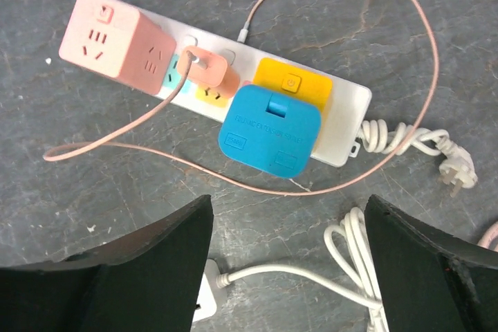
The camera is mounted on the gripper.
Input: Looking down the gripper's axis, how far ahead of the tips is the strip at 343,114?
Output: 0.132 metres.
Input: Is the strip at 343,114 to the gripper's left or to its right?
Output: Right.
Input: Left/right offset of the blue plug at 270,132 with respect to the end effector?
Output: Left 0.013 metres.
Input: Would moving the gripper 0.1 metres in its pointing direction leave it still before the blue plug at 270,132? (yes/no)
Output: No.
